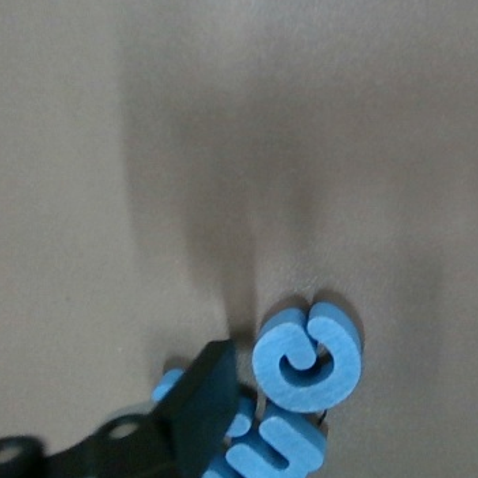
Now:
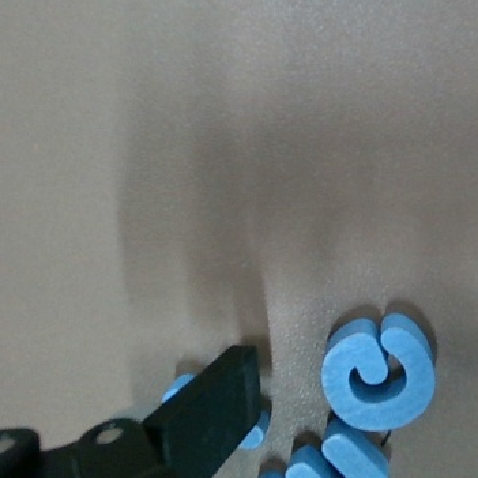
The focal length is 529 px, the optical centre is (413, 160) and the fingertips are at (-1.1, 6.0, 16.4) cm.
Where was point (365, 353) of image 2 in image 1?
[293, 341]
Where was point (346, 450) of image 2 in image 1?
[282, 430]
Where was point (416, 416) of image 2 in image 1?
[344, 396]
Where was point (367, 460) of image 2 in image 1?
[303, 439]
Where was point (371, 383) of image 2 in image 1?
[300, 368]
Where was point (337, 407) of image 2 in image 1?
[269, 392]
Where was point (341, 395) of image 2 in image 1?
[272, 381]
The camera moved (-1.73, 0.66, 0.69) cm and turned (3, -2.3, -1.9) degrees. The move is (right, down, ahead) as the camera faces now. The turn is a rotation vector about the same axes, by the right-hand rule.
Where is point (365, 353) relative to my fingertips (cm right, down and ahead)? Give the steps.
Same point in image 1: (293, 341)
Lens distortion: small
With the camera's turn undone = (293, 341) rotated by (-3, 2.3, 1.9) degrees = (307, 367)
Disparity in x = 307 - 365 = -58 px
Pixels from centre = 307 - 413 = -106 px
Depth = (focal length * move right - pixels from centre * move ahead) / disparity = (529 * (-1.73) - (-106) * 0.69) / (-58) = (-915.17 - (-73.14)) / (-58) = -842.03 / (-58) = 14.5 cm
Right of the camera = (x - centre x) * depth / focal length = (365 - 413) * 14.5 / 529 = -1.3 cm
Down from the camera = (y - centre y) * depth / focal length = (353 - 160) * 14.5 / 529 = 5.3 cm
Offset = (right, down, depth) - fingertips = (-1.3, 5.3, 14.5) - (-1.1, 6.0, 16.4) = (-0.2, -0.7, -1.9) cm
Between the fingers? yes
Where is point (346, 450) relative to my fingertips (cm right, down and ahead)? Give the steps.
Same point in image 1: (282, 430)
Lens distortion: small
With the camera's turn undone = (282, 430) rotated by (-3, 2.3, 1.9) degrees = (291, 459)
Disparity in x = 291 - 346 = -55 px
Pixels from centre = 291 - 413 = -122 px
Depth = (focal length * move right - pixels from centre * move ahead) / disparity = (529 * (-1.73) - (-122) * 0.69) / (-55) = (-915.17 - (-84.18)) / (-55) = -830.99 / (-55) = 15.1 cm
Right of the camera = (x - centre x) * depth / focal length = (346 - 413) * 15.1 / 529 = -1.9 cm
Down from the camera = (y - centre y) * depth / focal length = (450 - 160) * 15.1 / 529 = 8.3 cm
Offset = (right, down, depth) - fingertips = (-1.9, 8.3, 15.1) - (-1.1, 6.0, 16.4) = (-0.8, 2.3, -1.3) cm
Between the fingers? no
